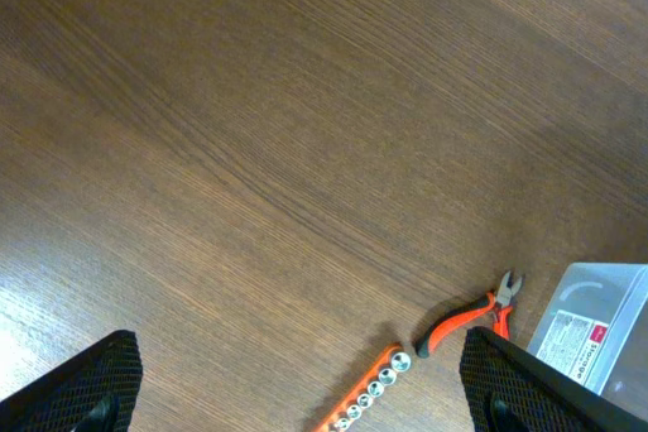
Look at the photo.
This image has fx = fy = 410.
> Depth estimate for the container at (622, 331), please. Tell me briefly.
265 millimetres or so.
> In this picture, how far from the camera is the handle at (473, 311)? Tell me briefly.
About 353 millimetres.
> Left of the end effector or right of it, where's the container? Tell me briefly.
Right, judging by the image.
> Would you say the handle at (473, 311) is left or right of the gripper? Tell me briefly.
From what I can see, right.
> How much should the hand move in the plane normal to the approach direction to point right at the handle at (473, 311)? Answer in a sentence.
Go 146 millimetres to the right and 166 millimetres down.
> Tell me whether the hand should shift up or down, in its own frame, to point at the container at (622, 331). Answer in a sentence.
The gripper should go down.
